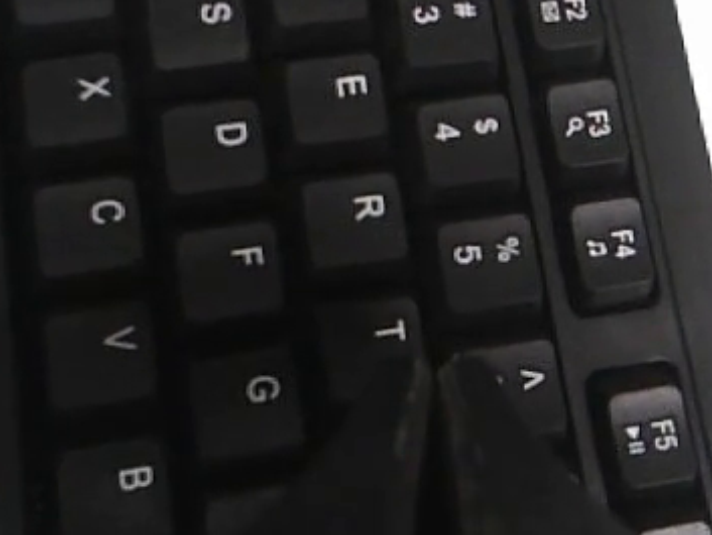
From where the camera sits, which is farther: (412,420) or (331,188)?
(331,188)

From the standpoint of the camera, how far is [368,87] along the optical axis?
15.2cm

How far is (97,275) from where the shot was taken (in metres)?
0.147

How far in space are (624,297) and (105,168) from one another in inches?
3.16

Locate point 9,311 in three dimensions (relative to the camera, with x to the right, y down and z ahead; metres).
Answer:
(-0.049, 0.006, 0.146)

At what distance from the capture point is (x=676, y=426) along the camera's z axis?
144mm

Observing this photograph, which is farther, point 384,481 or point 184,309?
point 184,309

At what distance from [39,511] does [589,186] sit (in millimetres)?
92

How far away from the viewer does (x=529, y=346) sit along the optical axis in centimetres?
14.6

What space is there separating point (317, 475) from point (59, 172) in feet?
0.261

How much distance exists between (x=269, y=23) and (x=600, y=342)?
0.071 m

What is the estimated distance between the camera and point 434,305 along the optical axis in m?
0.148

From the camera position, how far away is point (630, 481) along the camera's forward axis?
0.143m

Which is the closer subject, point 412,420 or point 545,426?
point 412,420

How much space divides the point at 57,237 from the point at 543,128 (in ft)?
0.244

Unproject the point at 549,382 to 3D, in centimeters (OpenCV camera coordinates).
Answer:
(2.8, 1.7, 14.5)

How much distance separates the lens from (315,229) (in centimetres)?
14.8

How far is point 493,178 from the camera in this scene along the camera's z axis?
150 millimetres

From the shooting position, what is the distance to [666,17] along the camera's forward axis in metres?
0.157

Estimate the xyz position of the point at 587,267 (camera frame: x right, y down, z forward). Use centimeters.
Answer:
(3.5, 0.0, 14.7)

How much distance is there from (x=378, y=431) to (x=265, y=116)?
70 millimetres
